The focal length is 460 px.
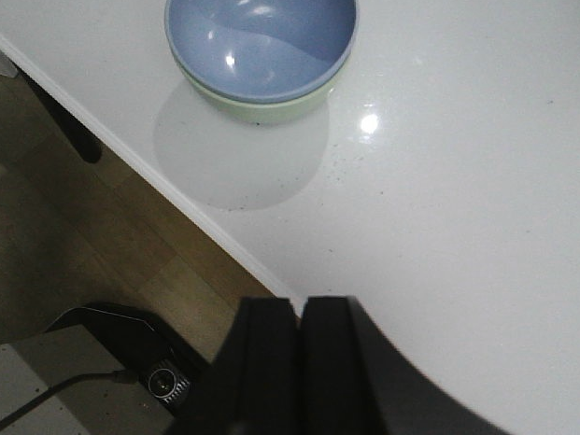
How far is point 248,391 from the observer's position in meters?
0.078

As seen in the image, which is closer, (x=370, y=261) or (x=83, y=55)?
(x=370, y=261)

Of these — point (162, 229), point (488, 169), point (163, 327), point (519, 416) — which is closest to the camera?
point (519, 416)

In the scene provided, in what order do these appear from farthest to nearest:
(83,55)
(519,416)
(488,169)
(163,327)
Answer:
(163,327) > (83,55) > (488,169) > (519,416)

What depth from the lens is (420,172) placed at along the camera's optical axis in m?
0.357

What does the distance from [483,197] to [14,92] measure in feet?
4.445

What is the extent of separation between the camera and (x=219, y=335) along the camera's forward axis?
106.8 cm

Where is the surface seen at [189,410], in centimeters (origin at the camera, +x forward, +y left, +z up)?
(7.4, 1.6, -3.1)

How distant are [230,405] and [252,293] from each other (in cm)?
104.1

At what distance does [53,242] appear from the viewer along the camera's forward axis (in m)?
1.141

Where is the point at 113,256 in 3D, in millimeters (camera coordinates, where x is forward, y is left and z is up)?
(1129, 430, -94)

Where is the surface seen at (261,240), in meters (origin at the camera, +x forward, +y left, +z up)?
(0.336, 0.021, -0.017)

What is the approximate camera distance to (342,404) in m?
0.079

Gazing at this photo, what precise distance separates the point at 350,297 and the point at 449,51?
35.5 cm

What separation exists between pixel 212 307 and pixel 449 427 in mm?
1057

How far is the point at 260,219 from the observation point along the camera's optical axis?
341 mm

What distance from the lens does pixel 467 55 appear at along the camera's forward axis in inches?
15.66

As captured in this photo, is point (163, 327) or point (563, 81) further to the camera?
point (163, 327)

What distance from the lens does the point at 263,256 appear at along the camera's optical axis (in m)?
0.332

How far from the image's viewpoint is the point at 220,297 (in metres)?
1.097

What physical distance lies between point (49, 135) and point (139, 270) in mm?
467

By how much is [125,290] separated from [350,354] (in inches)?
43.17

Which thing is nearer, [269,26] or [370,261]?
[370,261]
